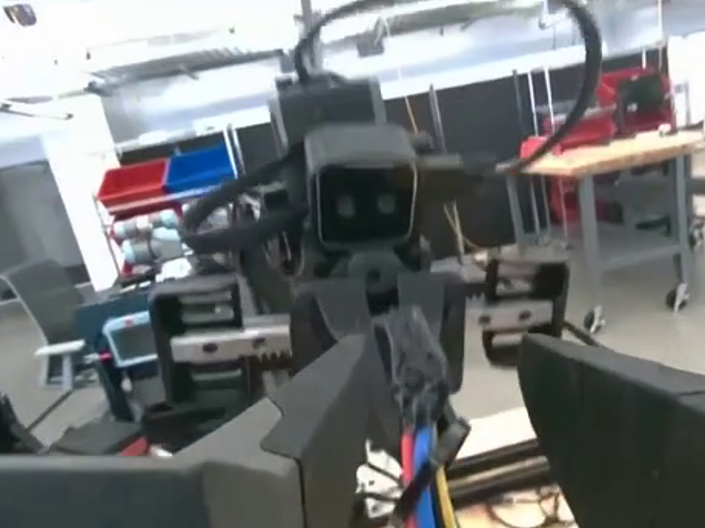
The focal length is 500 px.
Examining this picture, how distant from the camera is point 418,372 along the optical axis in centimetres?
14.7

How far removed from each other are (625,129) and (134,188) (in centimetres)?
381.2

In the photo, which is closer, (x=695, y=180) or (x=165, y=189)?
(x=695, y=180)

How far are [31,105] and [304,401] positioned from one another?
6.00m

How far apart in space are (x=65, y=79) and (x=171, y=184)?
1.99 m

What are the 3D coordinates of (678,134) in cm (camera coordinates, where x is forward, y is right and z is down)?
(312.4, 217.5, -86.8)

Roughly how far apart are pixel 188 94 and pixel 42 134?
144.2 cm

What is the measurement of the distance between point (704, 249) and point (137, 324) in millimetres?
4037

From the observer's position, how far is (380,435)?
16.3cm

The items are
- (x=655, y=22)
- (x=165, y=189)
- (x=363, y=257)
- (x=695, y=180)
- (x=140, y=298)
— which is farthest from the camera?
(x=655, y=22)

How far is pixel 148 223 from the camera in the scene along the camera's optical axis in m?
2.48

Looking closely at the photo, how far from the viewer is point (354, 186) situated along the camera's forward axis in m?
0.22

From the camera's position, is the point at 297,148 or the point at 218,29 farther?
the point at 218,29

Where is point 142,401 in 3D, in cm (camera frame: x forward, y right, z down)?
(263.0, -107.3, 70.7)

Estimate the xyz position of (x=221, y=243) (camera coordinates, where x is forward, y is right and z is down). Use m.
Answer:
(0.229, -0.058, -0.009)

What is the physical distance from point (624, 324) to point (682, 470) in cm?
327.4

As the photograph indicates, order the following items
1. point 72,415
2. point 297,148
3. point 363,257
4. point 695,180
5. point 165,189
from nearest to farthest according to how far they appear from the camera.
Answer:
point 363,257, point 297,148, point 695,180, point 72,415, point 165,189

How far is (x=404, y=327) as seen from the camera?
0.15 metres

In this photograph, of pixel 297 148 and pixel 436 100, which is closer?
pixel 297 148

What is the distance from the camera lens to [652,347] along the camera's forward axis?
8.304ft

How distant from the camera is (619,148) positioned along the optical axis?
10.095 feet

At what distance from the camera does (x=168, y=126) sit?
5119 mm

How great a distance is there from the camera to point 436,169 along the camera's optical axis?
0.735ft
